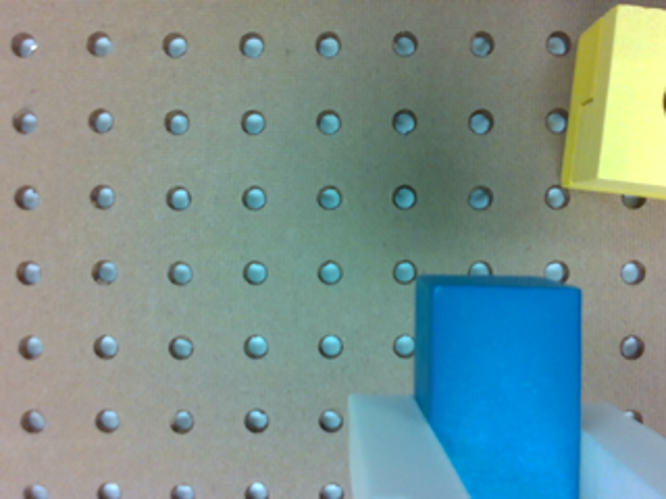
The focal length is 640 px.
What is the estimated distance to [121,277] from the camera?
21.5 centimetres

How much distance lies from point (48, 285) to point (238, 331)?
6.5 cm

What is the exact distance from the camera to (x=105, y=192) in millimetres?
217

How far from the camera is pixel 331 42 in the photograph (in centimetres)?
21.5

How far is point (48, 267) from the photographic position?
0.707 feet

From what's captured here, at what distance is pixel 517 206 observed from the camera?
21.4cm

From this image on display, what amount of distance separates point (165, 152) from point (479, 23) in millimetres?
112

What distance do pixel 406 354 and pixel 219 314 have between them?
0.065 metres

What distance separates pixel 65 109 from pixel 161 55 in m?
0.037

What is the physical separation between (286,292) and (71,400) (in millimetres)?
81

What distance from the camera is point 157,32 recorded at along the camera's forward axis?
0.212 meters

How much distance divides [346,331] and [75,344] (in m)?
0.091

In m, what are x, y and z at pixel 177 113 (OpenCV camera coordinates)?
(-0.052, -0.045, 0.214)

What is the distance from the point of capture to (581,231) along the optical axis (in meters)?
0.214

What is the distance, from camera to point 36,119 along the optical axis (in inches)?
8.44

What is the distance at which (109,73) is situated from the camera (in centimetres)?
21.3

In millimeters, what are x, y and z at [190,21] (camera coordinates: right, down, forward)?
(-47, -75, 212)

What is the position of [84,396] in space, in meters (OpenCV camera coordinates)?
(-0.084, 0.050, 0.217)
